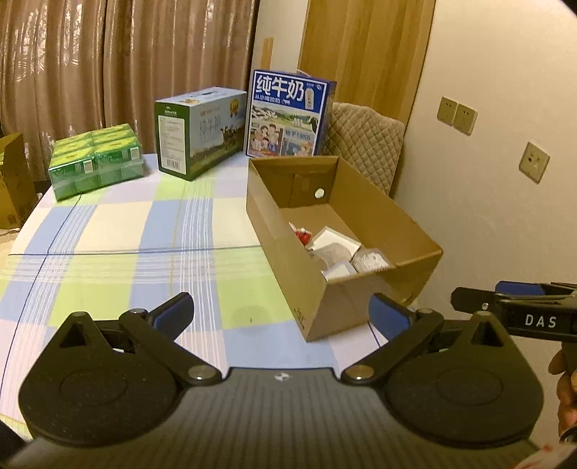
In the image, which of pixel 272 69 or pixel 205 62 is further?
pixel 205 62

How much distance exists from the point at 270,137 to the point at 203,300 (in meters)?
0.54

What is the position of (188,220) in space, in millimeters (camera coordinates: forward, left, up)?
(546, 197, 19)

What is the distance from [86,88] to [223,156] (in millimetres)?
1219

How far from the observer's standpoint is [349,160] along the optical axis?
0.91 m

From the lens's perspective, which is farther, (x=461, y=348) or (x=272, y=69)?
(x=272, y=69)

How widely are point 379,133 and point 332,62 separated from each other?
0.30 m

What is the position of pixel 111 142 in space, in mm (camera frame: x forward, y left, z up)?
(601, 466, 239)

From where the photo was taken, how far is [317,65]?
28.91 inches

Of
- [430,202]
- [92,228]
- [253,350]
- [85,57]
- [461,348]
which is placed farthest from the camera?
[85,57]

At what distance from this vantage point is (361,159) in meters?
0.92

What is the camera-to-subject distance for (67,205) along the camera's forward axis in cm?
51.5

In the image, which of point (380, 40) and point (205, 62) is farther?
point (205, 62)

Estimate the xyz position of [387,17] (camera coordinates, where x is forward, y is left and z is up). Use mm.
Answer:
(657, -363, 729)

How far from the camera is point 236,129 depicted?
2.567ft

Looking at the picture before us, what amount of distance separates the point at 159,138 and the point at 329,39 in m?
0.60

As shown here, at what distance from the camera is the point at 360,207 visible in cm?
54.5

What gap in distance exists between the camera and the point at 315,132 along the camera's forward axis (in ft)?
2.33

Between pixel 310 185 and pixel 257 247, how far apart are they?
201mm

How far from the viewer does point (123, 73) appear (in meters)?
1.14

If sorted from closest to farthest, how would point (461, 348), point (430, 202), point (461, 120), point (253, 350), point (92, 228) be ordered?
1. point (461, 348)
2. point (253, 350)
3. point (92, 228)
4. point (461, 120)
5. point (430, 202)

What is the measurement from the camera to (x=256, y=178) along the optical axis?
0.47 m

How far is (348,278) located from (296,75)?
0.59 meters
